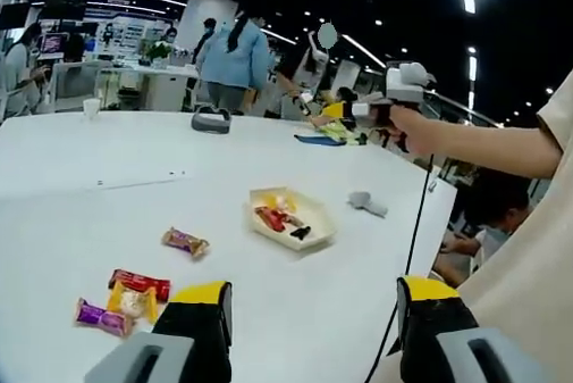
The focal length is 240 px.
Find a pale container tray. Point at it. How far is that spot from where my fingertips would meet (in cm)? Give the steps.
Where the fingertips would meet: pixel (306, 262), depth ≈ 12.4 cm
Pale container tray: pixel (311, 213), depth ≈ 59.8 cm
Ahead = object depth − fingertip depth = 59.8 − 12.4 = 47.4 cm
Right of the fingertips ≈ 0.4 cm
Down from the fingertips ≈ 5.9 cm
Total distance = √(ahead² + right² + down²) = √(47.4² + 0.4² + 5.9²) = 47.8 cm
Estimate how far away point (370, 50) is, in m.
5.16
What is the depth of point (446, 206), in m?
1.07
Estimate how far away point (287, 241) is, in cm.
45.0
